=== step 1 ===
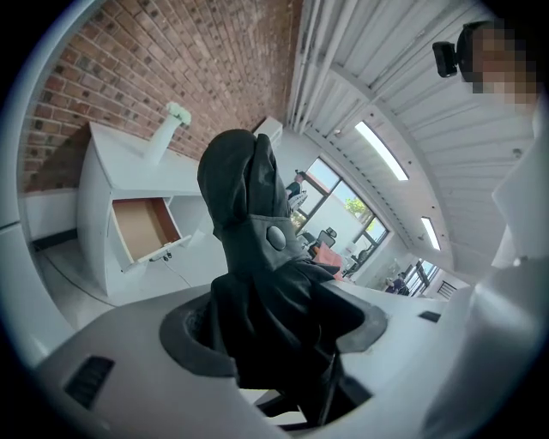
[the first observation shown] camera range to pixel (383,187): 9 ft
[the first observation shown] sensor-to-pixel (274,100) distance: 5 ft
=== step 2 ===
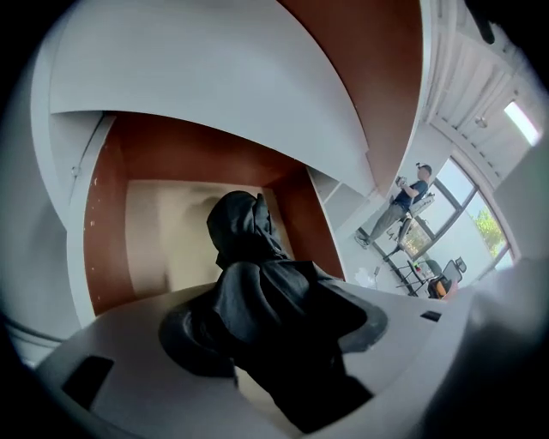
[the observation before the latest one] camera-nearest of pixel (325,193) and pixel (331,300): pixel (331,300)
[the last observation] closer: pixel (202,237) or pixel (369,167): pixel (202,237)
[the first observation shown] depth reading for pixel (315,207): 12 ft
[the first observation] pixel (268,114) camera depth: 6 ft
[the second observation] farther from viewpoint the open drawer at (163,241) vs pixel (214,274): pixel (214,274)
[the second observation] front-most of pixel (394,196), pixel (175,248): pixel (175,248)
